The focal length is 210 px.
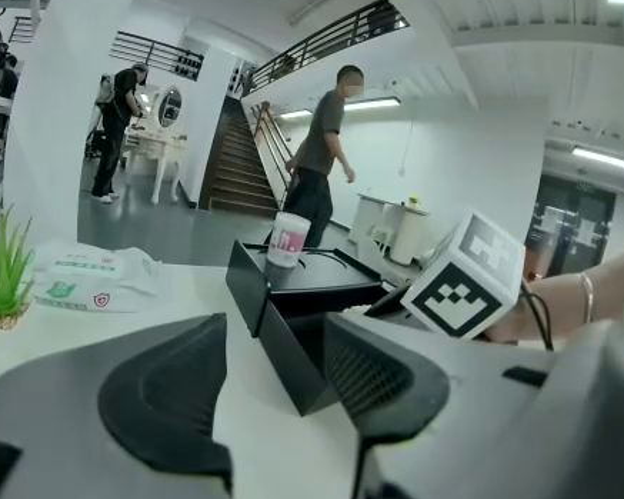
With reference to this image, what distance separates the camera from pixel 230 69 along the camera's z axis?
207.5 centimetres

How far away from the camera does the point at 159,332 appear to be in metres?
0.064

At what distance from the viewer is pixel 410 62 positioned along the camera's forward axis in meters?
2.011

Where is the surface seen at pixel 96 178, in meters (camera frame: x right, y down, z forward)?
(-2.316, -0.682, 1.556)

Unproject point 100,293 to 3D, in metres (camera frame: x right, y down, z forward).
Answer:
(-0.238, 0.063, 0.182)

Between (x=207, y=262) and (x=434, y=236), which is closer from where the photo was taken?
(x=207, y=262)

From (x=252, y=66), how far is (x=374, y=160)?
4571 mm

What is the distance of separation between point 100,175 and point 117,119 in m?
0.644

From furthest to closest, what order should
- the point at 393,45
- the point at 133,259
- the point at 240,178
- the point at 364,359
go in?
the point at 240,178 → the point at 393,45 → the point at 133,259 → the point at 364,359

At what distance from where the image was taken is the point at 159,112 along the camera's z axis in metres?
2.155

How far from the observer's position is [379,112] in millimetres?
3414

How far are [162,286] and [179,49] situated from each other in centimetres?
632.6

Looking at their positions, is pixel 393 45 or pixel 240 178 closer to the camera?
pixel 393 45

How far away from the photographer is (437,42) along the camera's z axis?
4.623 ft

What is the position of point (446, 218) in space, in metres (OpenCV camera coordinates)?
(1.915, -0.385, 2.870)

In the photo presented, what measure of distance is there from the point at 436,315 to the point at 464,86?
3.253 m

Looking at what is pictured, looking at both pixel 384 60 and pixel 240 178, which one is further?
pixel 240 178

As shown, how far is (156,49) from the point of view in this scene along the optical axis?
2891mm

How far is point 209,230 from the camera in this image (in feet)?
6.755

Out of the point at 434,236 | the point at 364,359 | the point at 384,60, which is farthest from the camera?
the point at 434,236

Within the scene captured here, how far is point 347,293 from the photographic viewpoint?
0.358 m

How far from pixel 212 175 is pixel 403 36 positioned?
118.76 inches

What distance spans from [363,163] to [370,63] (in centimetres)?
171.6
